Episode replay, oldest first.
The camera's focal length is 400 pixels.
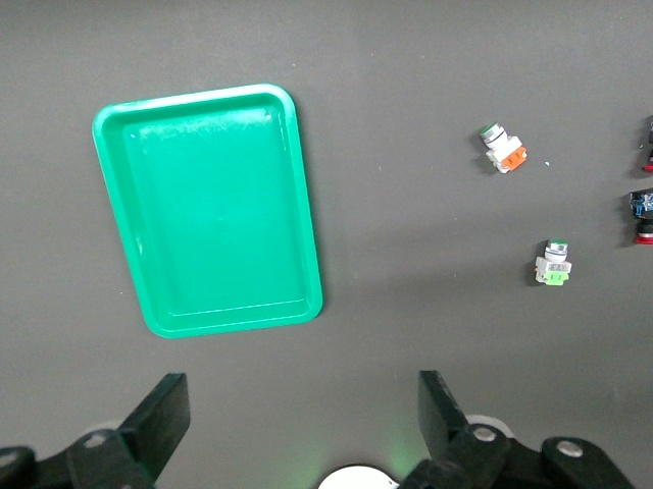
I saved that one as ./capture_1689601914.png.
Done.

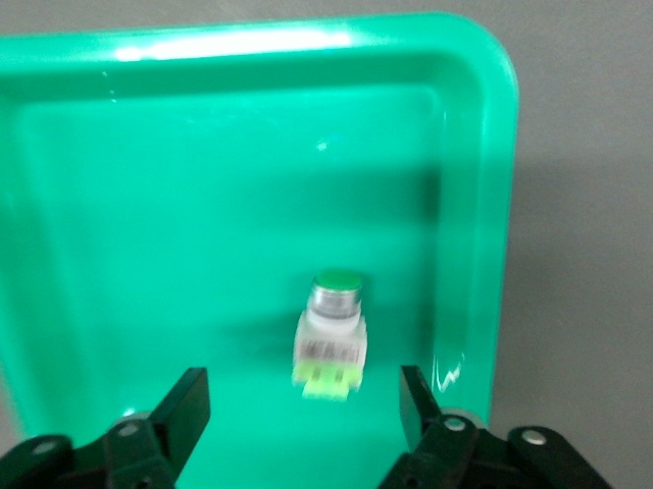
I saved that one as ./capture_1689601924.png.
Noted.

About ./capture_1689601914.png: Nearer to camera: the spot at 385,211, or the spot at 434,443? Closer: the spot at 434,443
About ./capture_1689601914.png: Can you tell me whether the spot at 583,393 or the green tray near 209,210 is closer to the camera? The green tray near 209,210, I think.
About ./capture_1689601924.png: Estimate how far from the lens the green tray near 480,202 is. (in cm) Depth: 17.5 centimetres.
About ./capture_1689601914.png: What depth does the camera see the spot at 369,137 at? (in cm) Roughly 53.6 centimetres from the viewpoint.
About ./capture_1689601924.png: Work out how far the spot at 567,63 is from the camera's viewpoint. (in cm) Around 18.3 centimetres.
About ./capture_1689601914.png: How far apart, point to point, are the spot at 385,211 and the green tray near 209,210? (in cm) The distance is about 24.9 centimetres.
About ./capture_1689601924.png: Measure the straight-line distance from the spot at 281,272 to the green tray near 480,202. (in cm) Straight line: 10.9 centimetres.
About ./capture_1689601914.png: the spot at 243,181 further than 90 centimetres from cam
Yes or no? No.
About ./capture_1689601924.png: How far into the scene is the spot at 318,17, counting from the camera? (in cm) Roughly 18.0 centimetres from the viewpoint.
